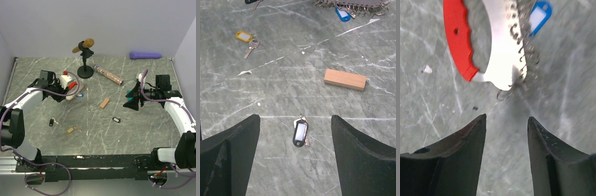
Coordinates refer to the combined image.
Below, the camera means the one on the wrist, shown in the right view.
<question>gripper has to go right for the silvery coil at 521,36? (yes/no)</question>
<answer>yes</answer>
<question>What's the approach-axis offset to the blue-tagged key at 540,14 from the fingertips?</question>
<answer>roughly 11.9 cm</answer>
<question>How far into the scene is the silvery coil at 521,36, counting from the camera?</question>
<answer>roughly 20.2 cm</answer>
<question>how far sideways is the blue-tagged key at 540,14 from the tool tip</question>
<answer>right by 3.5 cm</answer>
